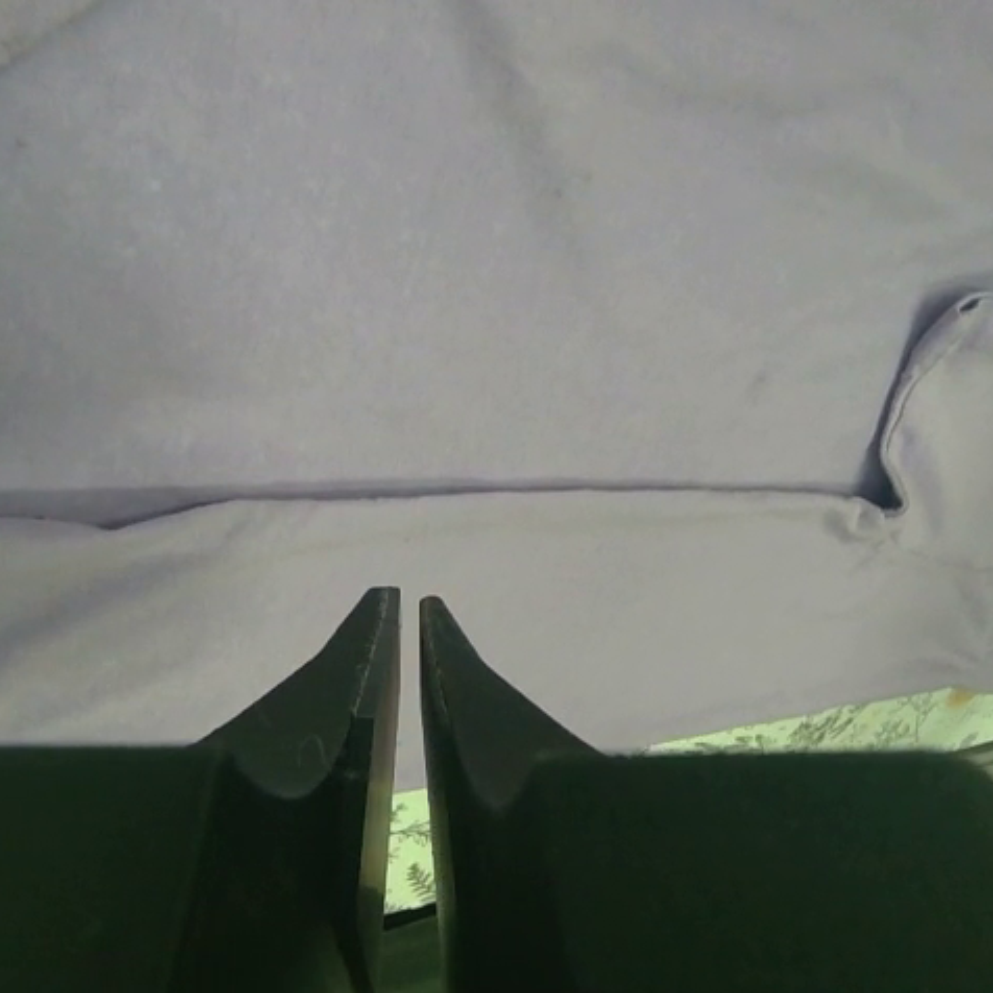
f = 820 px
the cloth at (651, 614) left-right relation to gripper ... Right.
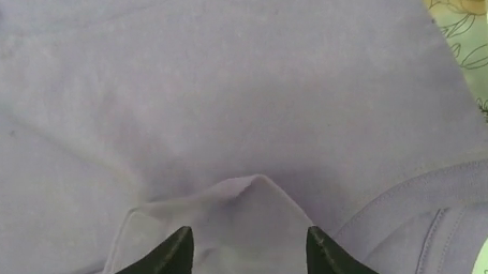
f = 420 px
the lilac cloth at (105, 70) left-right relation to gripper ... Left.
